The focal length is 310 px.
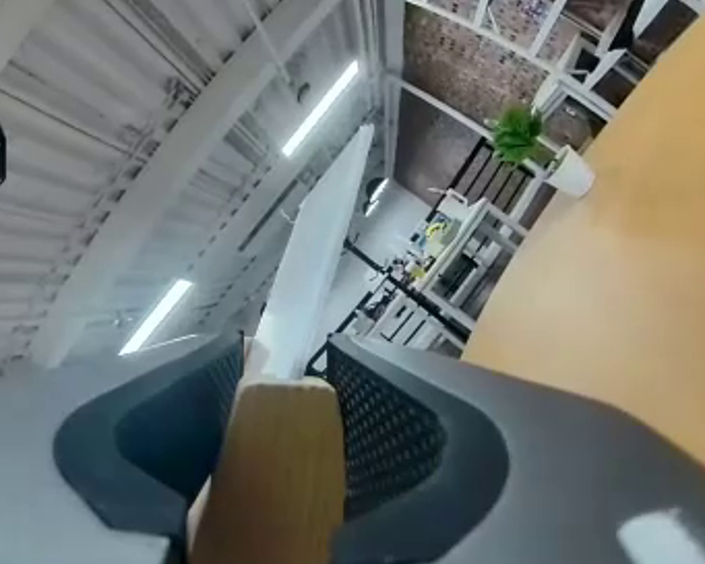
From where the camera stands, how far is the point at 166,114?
2.317m

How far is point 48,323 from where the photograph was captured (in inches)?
109.09

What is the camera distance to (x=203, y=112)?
95.66 inches

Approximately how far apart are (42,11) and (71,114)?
1.067 m

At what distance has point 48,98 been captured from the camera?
1289mm

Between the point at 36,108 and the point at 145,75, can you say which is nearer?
the point at 36,108

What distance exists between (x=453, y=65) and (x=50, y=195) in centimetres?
505.4

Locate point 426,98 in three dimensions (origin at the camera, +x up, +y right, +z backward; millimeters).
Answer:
(2989, 1379, -4672)

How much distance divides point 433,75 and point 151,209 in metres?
4.415

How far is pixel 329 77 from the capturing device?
4.142m

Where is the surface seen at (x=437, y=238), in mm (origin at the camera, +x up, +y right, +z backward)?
(372, 779, -2879)

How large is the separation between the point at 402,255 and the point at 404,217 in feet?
12.145

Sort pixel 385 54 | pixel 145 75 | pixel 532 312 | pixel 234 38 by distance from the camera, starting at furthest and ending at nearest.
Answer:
1. pixel 385 54
2. pixel 234 38
3. pixel 145 75
4. pixel 532 312

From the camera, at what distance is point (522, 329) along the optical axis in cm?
83.1

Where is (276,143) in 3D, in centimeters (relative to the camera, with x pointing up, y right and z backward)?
(209.8, -114.7, -434.8)

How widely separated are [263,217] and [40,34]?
164.63 inches

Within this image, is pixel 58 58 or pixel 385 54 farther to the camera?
pixel 385 54

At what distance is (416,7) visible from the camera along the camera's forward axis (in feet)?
9.591

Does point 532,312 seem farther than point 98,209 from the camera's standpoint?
No

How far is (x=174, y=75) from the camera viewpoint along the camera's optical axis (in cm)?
205.2

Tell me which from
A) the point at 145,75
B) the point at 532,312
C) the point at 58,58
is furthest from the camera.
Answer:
the point at 145,75

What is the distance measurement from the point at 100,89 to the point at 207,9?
1181mm

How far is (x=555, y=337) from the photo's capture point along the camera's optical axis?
0.663 m
